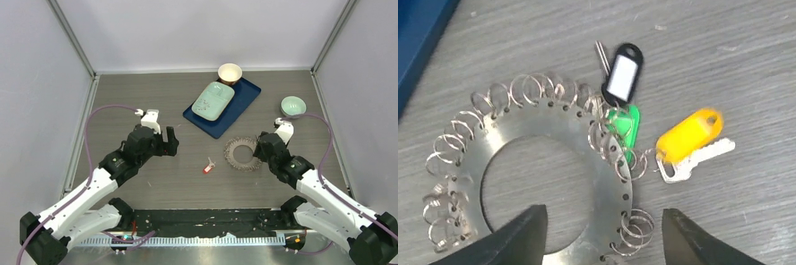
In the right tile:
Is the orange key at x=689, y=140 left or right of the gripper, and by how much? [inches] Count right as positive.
+2.1
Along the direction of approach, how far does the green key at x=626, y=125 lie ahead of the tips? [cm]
9.8
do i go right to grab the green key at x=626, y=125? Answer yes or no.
yes
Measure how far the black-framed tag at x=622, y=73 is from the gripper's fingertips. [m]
0.122
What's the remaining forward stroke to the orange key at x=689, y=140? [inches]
3.3
